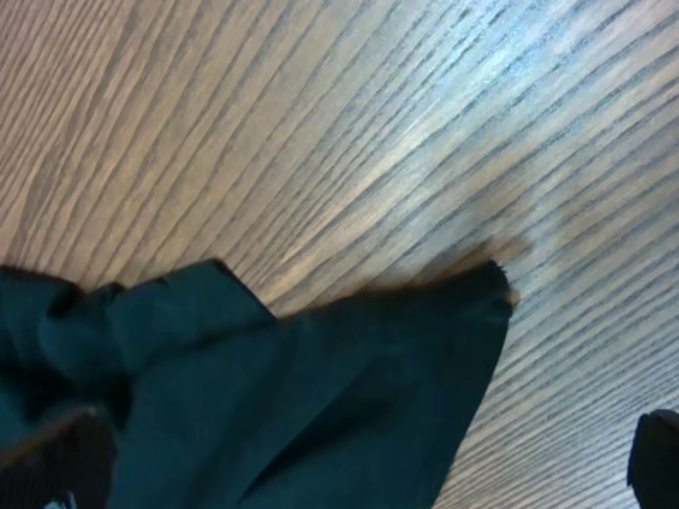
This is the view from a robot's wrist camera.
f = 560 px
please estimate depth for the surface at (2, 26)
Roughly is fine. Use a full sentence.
Looking through the camera, the surface at (2, 26) is about 27 cm away.
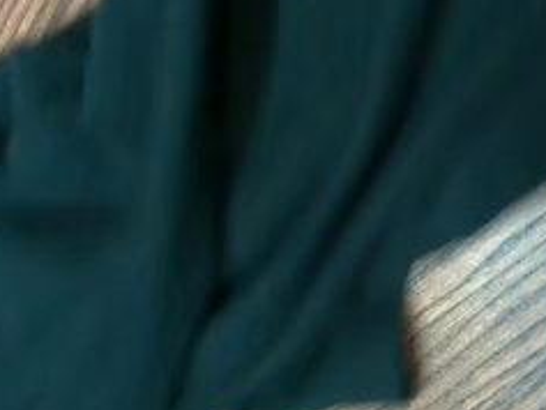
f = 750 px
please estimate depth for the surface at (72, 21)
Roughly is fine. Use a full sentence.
Looking through the camera, the surface at (72, 21) is about 26 cm away.
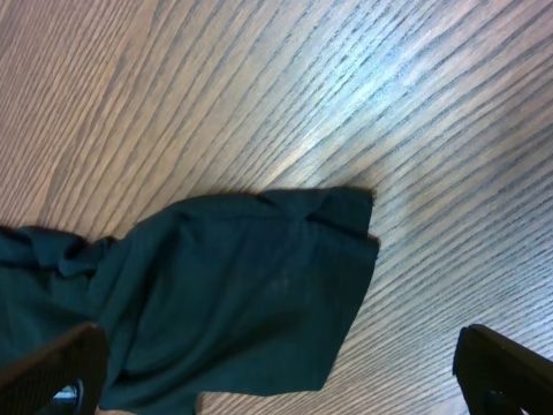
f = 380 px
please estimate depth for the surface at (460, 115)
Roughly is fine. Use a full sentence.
Looking through the camera, the surface at (460, 115) is about 17 cm away.
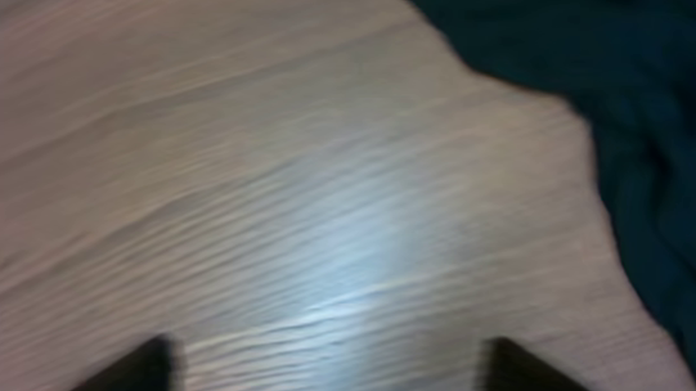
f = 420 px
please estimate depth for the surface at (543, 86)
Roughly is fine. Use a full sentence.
Looking through the camera, the surface at (543, 86) is about 33 cm away.
